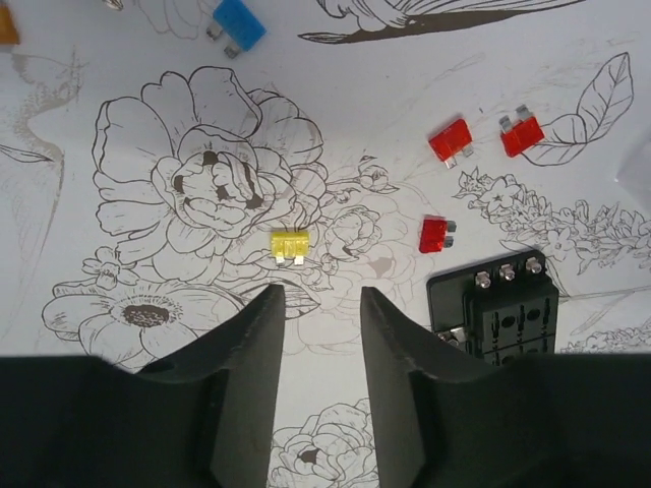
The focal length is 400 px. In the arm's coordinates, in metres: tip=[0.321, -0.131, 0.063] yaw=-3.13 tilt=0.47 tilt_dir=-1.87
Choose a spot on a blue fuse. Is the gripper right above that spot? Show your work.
Blue fuse: at (236, 24)
Spot straight below the gripper: (295, 233)
Error right in the picture: about -0.022 m
Error up in the picture: about 0.093 m
Picture right, in the arm's axes = (cos(yaw), sin(yaw)) = (cos(-3.13), sin(-3.13)) = (-1.000, -0.012)
Picture up, in the arm's axes = (-sin(yaw), cos(yaw)) = (0.012, -1.000)
Move = error right * picture right + error up * picture up = -0.022 * (-1.000, -0.012) + 0.093 * (0.012, -1.000) = (0.023, -0.093) m
Goal = tip + move = (0.321, -0.131) + (0.023, -0.093) = (0.344, -0.224) m
Distance to move = sqrt(0.023^2 + (-0.093)^2) = 0.096 m
Lined up (within 0.02 m)? 0.096 >= 0.02, so no
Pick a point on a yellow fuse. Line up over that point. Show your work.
Yellow fuse: at (290, 247)
Spot straight below the gripper: (295, 233)
Error right in the picture: about -0.003 m
Error up in the picture: about -0.007 m
Picture right, in the arm's axes = (cos(yaw), sin(yaw)) = (cos(-3.13), sin(-3.13)) = (-1.000, -0.012)
Picture up, in the arm's axes = (-sin(yaw), cos(yaw)) = (0.012, -1.000)
Move = error right * picture right + error up * picture up = -0.003 * (-1.000, -0.012) + (-0.007) * (0.012, -1.000) = (0.003, 0.007) m
Goal = tip + move = (0.321, -0.131) + (0.003, 0.007) = (0.324, -0.124) m
Distance to move = sqrt(0.003^2 + 0.007^2) = 0.008 m
Already lined up (within 0.02 m)? 0.008 < 0.02, so yes
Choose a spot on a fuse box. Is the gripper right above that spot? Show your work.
Fuse box: at (497, 306)
Spot straight below the gripper: (295, 233)
Error right in the picture: about 0.109 m
Error up in the picture: about -0.043 m
Picture right, in the arm's axes = (cos(yaw), sin(yaw)) = (cos(-3.13), sin(-3.13)) = (-1.000, -0.012)
Picture up, in the arm's axes = (-sin(yaw), cos(yaw)) = (0.012, -1.000)
Move = error right * picture right + error up * picture up = 0.109 * (-1.000, -0.012) + (-0.043) * (0.012, -1.000) = (-0.110, 0.042) m
Goal = tip + move = (0.321, -0.131) + (-0.110, 0.042) = (0.211, -0.089) m
Distance to move = sqrt((-0.110)^2 + 0.042^2) = 0.118 m
Lined up (within 0.02 m)? 0.118 >= 0.02, so no
